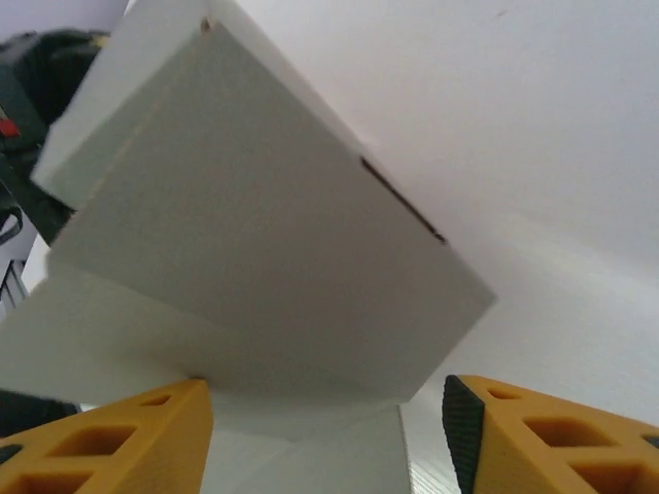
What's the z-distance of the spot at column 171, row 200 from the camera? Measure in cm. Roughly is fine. Roughly 7 centimeters
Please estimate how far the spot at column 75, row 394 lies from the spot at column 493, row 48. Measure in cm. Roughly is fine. Roughly 25 centimeters
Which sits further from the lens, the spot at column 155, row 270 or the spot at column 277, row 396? The spot at column 277, row 396
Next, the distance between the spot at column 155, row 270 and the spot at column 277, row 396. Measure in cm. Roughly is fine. Roughly 5 centimeters
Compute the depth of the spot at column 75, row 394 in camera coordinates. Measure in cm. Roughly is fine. Roughly 9 centimeters
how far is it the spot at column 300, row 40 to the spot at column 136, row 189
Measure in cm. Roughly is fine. Roughly 32 centimeters
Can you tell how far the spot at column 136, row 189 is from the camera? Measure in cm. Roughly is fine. Roughly 6 centimeters
